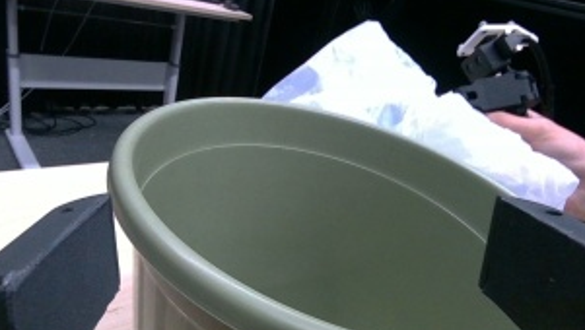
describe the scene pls An open green bin sits between two dark gripper fingers, with its inside visible. Behind it, a hand is at the right edge near a crumpled white and bluish sheet and a black and white device. A table with metal legs stands in front of dark curtains at the upper left.
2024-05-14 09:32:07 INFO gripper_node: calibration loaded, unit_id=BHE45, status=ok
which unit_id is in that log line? The unit_id is BHE45.
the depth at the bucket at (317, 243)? 26.3 cm.
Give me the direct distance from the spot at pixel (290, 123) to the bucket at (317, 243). 7.6 cm.
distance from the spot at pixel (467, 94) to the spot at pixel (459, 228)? 21.8 cm.
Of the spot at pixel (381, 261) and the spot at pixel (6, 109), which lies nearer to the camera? The spot at pixel (381, 261).
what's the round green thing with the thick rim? It's an open bucket or bin.
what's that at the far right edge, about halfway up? That's part of a person's hand.
